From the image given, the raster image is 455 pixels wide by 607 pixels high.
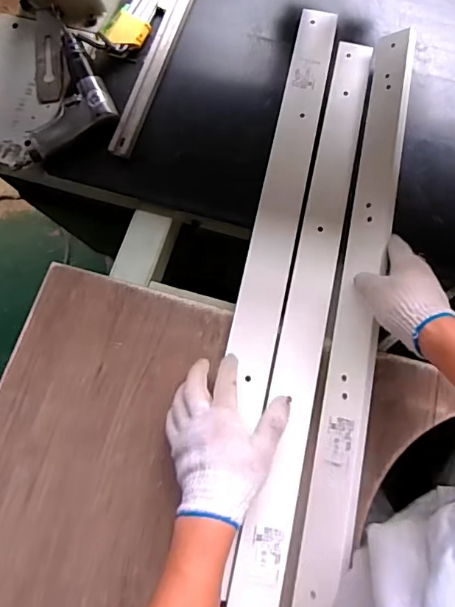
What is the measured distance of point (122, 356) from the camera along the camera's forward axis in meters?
0.663

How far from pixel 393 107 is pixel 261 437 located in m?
0.449

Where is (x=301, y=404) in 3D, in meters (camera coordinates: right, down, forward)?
(0.092, 0.115, 0.609)

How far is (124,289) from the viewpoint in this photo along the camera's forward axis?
0.671 m

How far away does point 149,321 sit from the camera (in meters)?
0.664

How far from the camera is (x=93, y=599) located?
62.2cm

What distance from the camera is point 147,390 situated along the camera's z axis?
65.4 cm

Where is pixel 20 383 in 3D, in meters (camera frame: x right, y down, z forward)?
(-0.254, 0.091, 0.667)

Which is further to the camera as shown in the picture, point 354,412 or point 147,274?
point 147,274

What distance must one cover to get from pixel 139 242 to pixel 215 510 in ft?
1.185

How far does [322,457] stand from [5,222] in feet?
4.228

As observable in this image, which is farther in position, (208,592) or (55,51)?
(55,51)

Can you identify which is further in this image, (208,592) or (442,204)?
(442,204)

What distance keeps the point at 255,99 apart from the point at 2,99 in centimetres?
38.4

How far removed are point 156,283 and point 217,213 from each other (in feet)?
0.434

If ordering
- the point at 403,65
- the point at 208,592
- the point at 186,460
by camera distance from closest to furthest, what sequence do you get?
the point at 208,592 → the point at 186,460 → the point at 403,65

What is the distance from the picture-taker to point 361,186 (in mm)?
619

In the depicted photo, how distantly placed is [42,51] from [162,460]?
619 mm

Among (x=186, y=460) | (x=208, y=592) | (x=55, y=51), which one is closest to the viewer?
(x=208, y=592)

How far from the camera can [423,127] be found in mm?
675

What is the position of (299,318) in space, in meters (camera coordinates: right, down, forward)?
(0.094, 0.015, 0.627)

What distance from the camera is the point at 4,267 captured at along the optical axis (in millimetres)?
1530

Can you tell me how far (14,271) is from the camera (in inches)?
60.17
